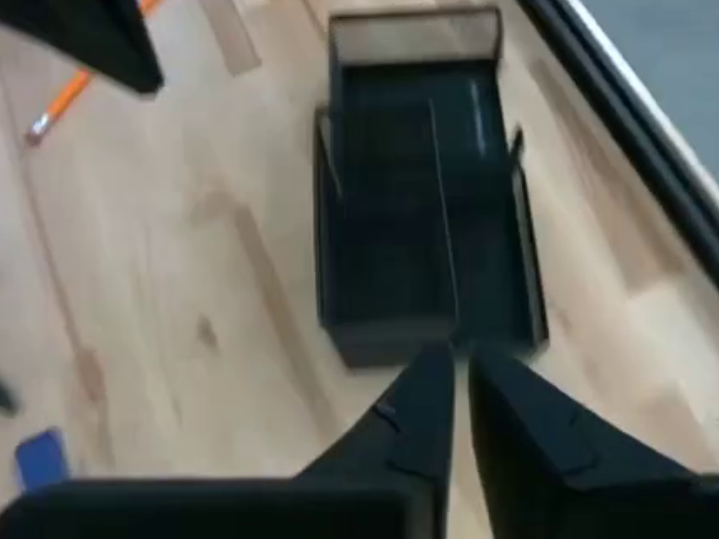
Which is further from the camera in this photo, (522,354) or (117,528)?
(522,354)

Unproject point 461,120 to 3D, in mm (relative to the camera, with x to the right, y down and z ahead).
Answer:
(64, -92, 336)

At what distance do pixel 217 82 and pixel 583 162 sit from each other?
0.795 ft

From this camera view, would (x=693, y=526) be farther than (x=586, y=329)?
No

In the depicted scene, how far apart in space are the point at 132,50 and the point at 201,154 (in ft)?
0.373

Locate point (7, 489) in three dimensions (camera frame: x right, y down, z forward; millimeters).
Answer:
(-178, 113, 294)

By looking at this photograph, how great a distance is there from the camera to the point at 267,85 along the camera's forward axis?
1.204ft

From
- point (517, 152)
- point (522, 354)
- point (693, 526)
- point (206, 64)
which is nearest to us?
point (693, 526)

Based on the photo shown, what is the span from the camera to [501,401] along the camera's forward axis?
0.255 ft

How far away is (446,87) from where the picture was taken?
34.5 cm

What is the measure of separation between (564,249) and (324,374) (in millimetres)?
156

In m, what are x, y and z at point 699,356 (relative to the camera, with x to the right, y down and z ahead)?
(0.189, 0.048, 0.281)

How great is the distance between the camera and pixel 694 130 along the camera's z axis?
1298 mm

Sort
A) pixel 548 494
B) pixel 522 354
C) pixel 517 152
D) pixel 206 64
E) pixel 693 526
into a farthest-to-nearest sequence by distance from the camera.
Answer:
pixel 206 64 > pixel 517 152 > pixel 522 354 > pixel 548 494 > pixel 693 526

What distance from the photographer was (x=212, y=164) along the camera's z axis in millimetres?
349

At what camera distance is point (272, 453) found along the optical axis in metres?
0.287

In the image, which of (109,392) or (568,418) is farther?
(109,392)

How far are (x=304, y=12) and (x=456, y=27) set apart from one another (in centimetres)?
11.3

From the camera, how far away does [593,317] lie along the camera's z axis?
0.967 feet

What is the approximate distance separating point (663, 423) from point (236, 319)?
0.240 meters

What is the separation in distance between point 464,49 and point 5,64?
304 mm

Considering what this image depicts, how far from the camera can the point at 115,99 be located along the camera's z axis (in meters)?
0.372

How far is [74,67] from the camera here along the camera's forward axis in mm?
383
